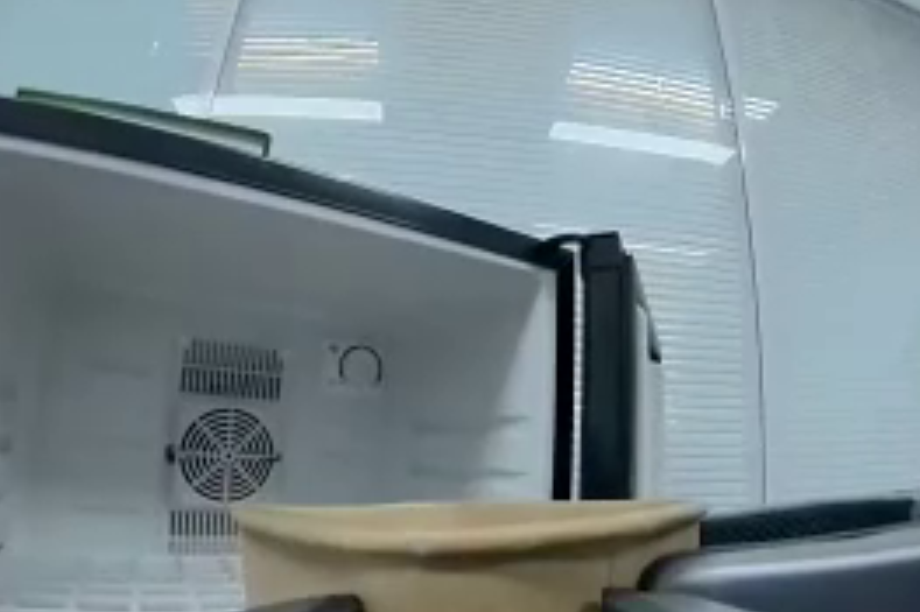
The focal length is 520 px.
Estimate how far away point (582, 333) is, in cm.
37.5
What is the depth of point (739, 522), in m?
0.166
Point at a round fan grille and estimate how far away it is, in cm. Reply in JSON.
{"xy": [225, 459], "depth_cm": 42.6}
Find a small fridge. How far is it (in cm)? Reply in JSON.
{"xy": [131, 326], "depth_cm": 40.3}
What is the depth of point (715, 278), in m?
0.963
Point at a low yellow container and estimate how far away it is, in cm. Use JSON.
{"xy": [480, 603], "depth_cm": 9.0}
